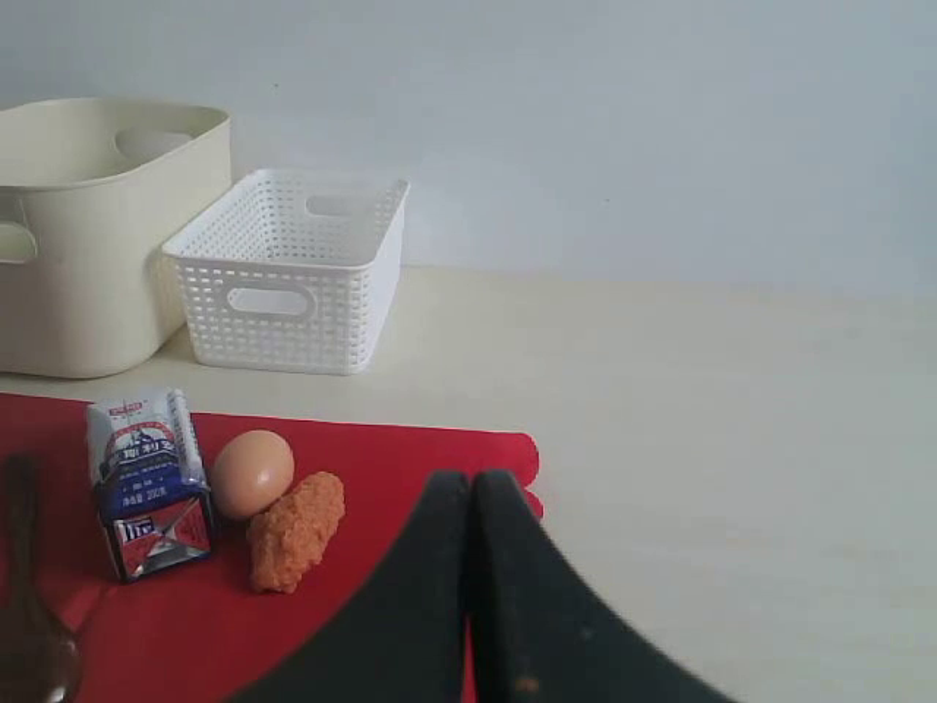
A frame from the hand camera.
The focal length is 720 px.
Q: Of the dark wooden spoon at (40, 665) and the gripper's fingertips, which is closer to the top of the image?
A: The gripper's fingertips.
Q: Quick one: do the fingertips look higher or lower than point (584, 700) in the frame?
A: Higher.
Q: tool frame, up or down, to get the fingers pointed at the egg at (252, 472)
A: Down.
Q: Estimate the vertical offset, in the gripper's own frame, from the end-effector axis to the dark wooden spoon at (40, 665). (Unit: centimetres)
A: Down 16.2cm.
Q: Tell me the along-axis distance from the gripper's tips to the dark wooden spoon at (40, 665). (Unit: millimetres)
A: 131mm.
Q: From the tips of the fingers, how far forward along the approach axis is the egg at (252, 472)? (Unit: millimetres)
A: 224mm.
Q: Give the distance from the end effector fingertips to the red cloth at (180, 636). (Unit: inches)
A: 10.3in.
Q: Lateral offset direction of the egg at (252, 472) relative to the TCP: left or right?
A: Left.
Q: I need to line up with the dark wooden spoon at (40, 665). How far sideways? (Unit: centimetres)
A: Left 17.4cm.
